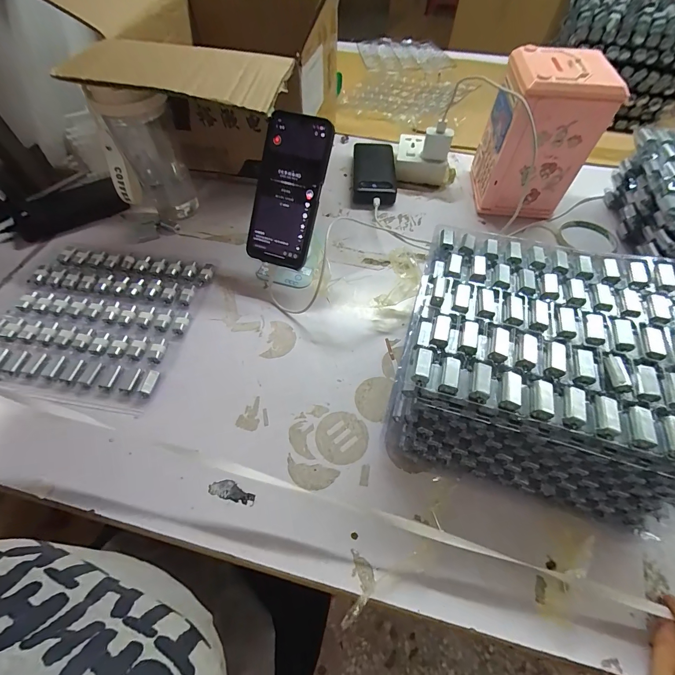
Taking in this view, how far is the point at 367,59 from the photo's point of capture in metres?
0.849

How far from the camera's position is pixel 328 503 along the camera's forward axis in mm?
316

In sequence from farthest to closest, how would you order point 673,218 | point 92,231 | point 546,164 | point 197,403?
1. point 92,231
2. point 546,164
3. point 673,218
4. point 197,403

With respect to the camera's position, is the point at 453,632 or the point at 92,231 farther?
the point at 453,632

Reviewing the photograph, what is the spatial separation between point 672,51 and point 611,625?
2.895ft

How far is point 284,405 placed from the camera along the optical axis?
0.368 m

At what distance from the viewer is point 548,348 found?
28.7 centimetres

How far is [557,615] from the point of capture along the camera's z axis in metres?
0.270

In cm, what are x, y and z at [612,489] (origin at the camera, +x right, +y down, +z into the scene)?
(23.5, 13.0, 28.4)

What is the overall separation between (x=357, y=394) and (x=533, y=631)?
0.243 m

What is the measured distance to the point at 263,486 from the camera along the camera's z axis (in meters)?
0.323

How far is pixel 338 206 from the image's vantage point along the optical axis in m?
0.557

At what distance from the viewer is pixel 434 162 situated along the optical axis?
563 millimetres

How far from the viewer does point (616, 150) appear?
0.673 metres

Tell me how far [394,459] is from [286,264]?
269 mm

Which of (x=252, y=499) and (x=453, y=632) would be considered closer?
(x=252, y=499)

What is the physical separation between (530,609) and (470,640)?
0.759m

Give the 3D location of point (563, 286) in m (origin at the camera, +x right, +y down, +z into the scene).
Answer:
(0.224, -0.051, 0.329)

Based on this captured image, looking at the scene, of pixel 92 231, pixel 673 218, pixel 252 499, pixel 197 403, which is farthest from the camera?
pixel 92 231

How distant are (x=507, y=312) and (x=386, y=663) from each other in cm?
94.1

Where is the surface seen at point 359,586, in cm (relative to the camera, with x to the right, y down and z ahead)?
(1.9, 21.0, 28.0)

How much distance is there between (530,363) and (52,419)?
479mm
